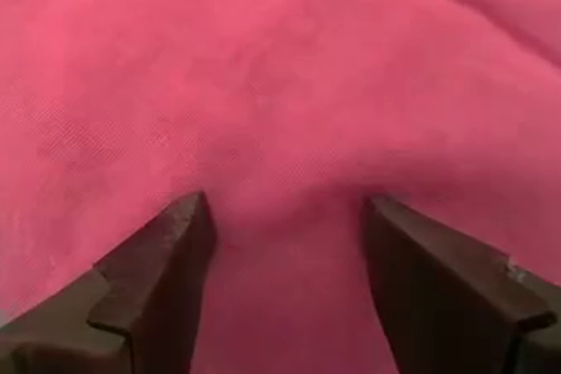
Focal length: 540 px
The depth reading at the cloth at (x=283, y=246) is 4.3 inches.
